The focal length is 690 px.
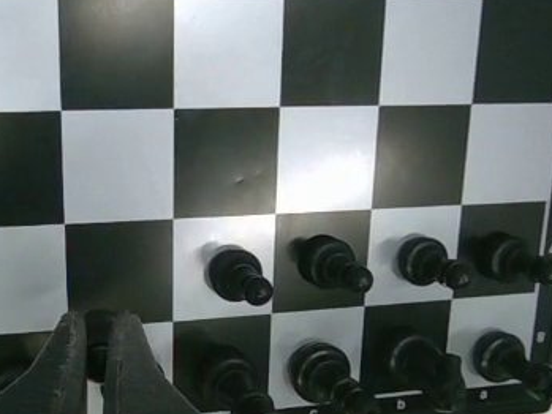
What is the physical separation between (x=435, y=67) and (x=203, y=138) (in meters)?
0.075

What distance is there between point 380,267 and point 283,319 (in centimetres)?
3.5

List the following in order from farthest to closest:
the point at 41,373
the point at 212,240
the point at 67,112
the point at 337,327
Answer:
the point at 337,327 → the point at 212,240 → the point at 67,112 → the point at 41,373

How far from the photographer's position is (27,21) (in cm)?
17.3

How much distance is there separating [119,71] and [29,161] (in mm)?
35

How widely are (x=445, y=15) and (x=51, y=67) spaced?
0.117m

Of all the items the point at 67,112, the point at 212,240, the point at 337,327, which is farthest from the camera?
the point at 337,327

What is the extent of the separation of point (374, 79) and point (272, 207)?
0.048 m

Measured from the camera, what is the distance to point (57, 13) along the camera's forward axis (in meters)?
0.176

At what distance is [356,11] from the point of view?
0.683ft

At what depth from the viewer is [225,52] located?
19.5 cm

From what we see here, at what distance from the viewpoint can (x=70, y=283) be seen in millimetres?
190

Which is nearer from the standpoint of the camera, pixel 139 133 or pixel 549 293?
pixel 139 133

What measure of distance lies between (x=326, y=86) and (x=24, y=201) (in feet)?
0.307

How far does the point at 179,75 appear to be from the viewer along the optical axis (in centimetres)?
19.1

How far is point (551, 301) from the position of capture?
0.256m

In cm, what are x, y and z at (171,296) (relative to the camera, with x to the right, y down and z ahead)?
(-3.1, 2.7, 20.2)

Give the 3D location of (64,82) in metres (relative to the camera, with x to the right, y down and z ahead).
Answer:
(-0.057, -0.034, 0.180)

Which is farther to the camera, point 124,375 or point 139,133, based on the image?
point 139,133

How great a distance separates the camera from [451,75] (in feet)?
0.735

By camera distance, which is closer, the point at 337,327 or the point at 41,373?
the point at 41,373

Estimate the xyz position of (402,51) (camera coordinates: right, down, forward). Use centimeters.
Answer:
(3.6, -4.6, 21.6)

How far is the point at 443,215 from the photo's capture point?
23.2cm
